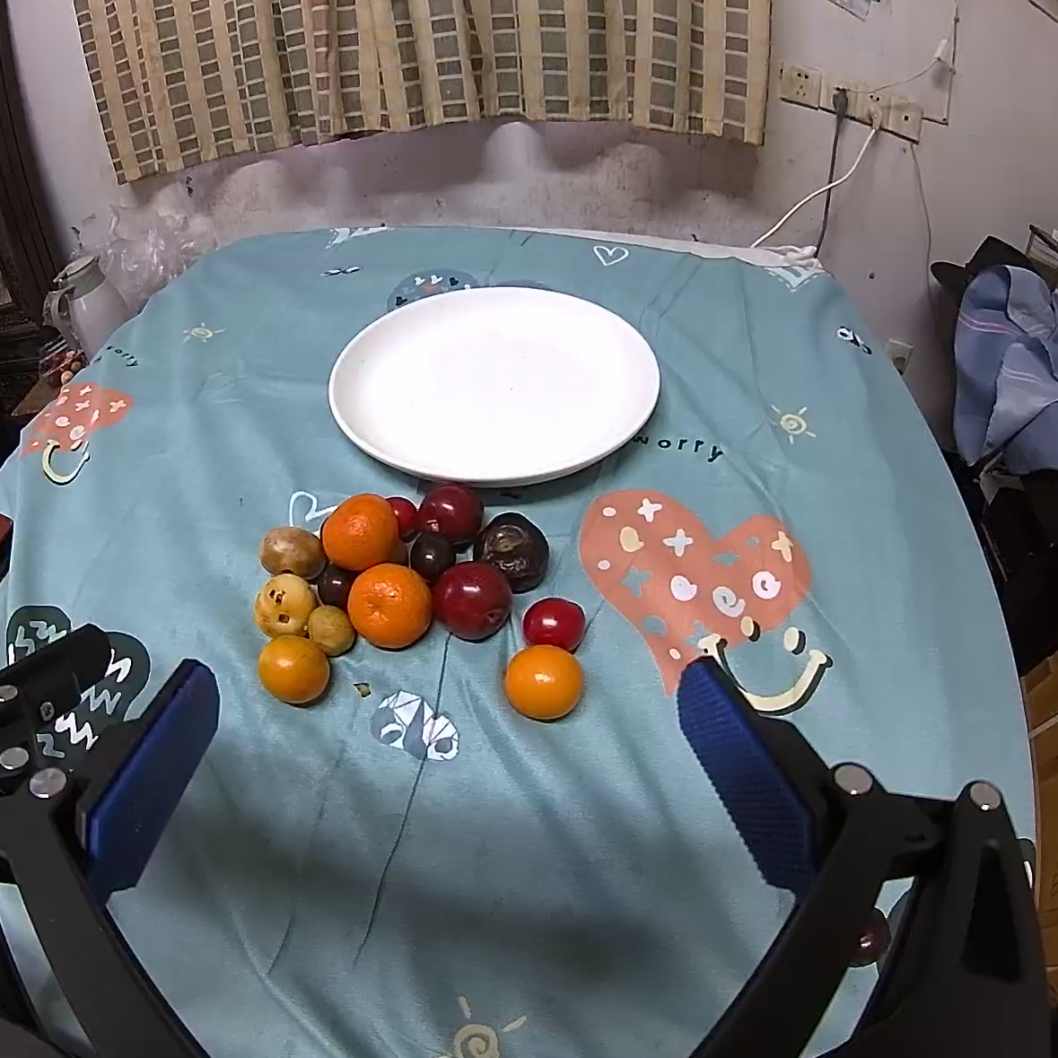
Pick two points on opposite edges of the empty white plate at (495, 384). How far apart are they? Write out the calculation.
Physical size ~ 25.4 cm
Opposite edges: (328, 386), (660, 386)
Size in pixels = 660 - 328 = 332 px
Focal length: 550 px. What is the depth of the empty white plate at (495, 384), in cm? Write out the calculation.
Depth = focal length * physical size / size in pixels = 550 * 25.4 / 332 = 42.1 cm
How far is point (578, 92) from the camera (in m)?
0.76
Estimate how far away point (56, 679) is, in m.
0.11
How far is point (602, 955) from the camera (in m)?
0.18
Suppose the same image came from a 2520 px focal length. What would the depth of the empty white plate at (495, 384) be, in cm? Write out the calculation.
Depth = focal length * physical size / size in pixels = 2520 * 25.4 / 332 = 192.8 cm
